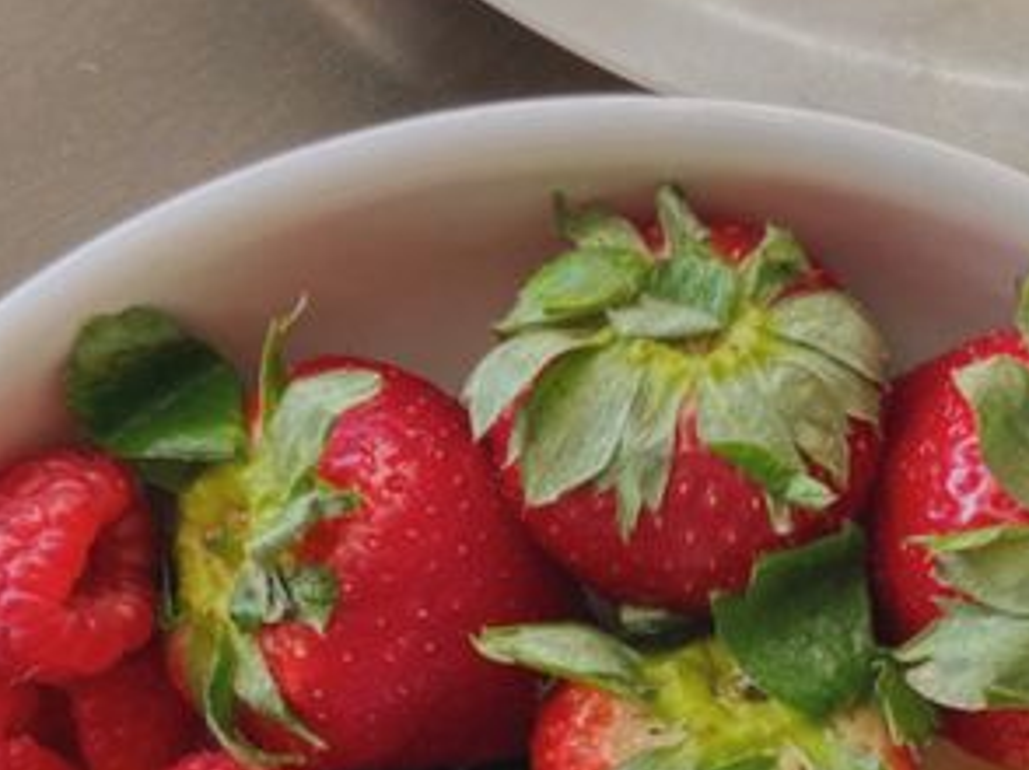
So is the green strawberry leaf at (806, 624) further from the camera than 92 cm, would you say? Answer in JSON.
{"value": false}
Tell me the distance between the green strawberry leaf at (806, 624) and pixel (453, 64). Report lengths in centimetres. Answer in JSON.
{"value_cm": 7.7}
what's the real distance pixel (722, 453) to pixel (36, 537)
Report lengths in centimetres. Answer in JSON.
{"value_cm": 6.2}
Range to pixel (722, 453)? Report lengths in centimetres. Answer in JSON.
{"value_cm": 36.2}
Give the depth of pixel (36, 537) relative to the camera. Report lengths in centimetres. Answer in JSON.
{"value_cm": 37.5}
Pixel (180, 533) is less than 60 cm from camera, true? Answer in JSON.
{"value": true}
